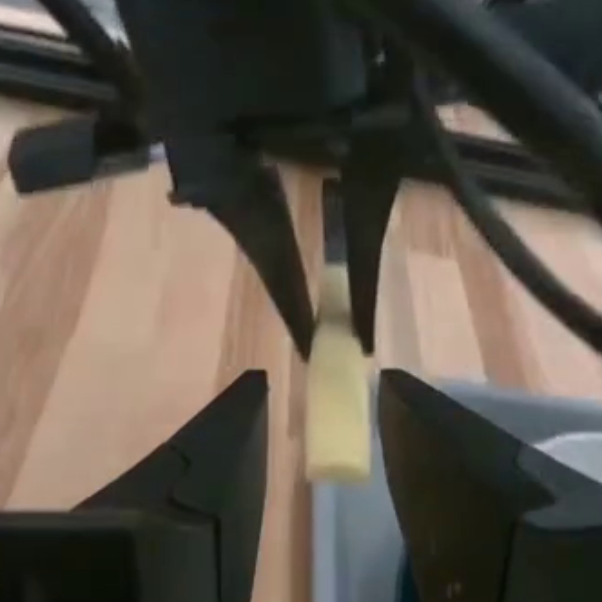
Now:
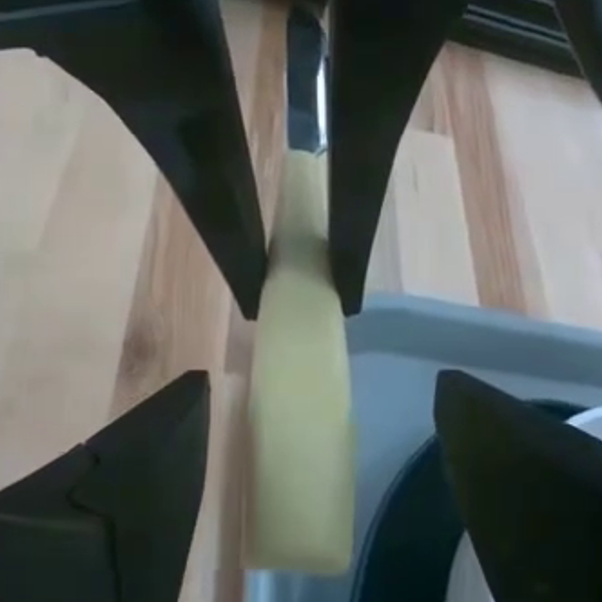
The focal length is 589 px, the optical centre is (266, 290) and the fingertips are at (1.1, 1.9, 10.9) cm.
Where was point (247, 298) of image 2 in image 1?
[303, 345]
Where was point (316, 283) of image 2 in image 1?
[345, 337]
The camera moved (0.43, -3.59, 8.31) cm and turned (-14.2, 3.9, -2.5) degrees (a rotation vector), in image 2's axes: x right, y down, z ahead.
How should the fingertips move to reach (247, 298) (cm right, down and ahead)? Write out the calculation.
Same point in image 1: (303, 345)
Lens distortion: small
Without the rotation = (303, 345) rotated by (14.2, -3.9, 2.5) degrees = (264, 199)
Parallax in y = 199 - 298 = -99 px
Pixels from centre = 199 - 290 = -91 px
Depth = (focal length × move down - pixels from centre × move ahead) / parallax = (589 × (-3.59) - (-91) × 8.31) / (-99) = (-2114.51 - (-756.21)) / (-99) = -1358.3 / (-99) = 13.7 cm
Right of the camera = (x - centre x) × depth / focal length = (247 - 266) × 13.7 / 589 = -0.4 cm
Down from the camera = (y - centre y) × depth / focal length = (298 - 290) × 13.7 / 589 = 0.2 cm
Offset = (right, down, depth) - fingertips = (-0.4, 0.2, 13.7) - (1.1, 1.9, 10.9) = (-1.5, -1.7, 2.8) cm
Between the fingers? no
